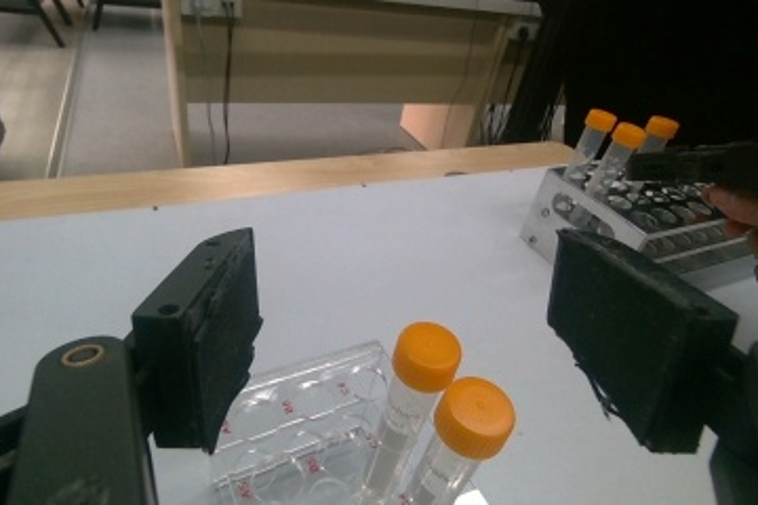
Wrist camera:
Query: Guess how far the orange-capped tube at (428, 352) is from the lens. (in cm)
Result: ~14.2cm.
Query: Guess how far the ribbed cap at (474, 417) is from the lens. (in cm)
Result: ~12.5cm.
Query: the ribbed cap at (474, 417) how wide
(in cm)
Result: ~2.0cm.
